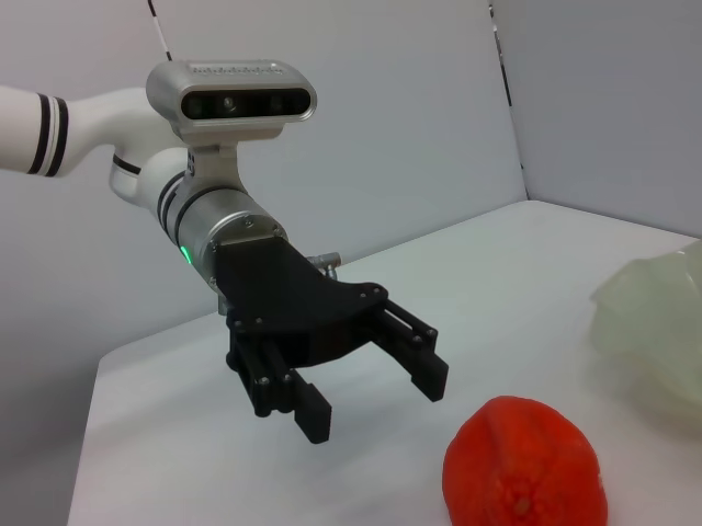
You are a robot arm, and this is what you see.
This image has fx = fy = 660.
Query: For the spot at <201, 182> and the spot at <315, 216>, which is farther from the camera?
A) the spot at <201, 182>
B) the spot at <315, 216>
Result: B
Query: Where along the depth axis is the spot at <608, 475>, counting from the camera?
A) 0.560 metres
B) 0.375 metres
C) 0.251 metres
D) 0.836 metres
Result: B
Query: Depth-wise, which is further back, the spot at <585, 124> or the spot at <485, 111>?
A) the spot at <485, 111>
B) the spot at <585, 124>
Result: A
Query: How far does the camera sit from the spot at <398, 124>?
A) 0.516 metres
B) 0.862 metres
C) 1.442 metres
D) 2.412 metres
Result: B
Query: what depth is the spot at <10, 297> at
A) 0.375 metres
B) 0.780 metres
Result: B
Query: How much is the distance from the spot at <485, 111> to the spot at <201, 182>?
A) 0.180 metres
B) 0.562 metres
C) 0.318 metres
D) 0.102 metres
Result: B
